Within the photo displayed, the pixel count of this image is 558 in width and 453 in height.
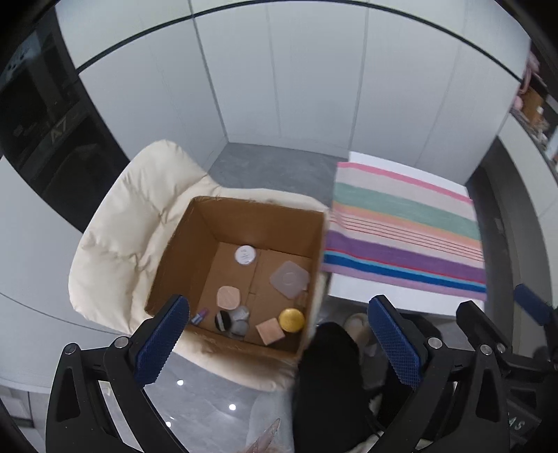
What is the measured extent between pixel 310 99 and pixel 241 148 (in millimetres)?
640

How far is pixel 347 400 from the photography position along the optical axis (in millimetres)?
299

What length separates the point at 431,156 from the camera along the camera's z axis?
1035 millimetres

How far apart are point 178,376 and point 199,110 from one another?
147.0 cm

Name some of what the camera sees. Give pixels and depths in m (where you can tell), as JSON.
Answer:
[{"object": "white worktop", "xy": [392, 297]}, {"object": "striped cloth", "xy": [404, 229], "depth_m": 0.568}, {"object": "open cardboard box", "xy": [195, 258], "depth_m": 0.520}, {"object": "translucent square lid", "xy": [289, 278], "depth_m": 0.534}, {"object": "white round tin", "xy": [244, 255], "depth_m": 0.591}, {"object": "gold round tin", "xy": [291, 320], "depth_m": 0.458}]

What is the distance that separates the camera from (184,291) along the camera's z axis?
485 millimetres

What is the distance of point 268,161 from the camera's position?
1.376 meters

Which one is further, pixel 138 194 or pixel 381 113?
pixel 381 113

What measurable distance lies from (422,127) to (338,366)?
1254 mm

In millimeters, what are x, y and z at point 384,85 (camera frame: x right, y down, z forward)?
(548, -772, 797)

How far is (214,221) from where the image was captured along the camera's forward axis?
1.730 feet

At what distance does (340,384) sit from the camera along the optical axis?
32.8cm

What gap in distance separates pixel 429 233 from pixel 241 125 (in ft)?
4.345

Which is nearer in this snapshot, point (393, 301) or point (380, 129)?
point (393, 301)

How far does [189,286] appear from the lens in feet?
1.676

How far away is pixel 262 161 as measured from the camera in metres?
1.378

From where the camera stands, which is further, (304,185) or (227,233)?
(304,185)

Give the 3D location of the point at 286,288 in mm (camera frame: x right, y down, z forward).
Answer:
(23, 132, 528)
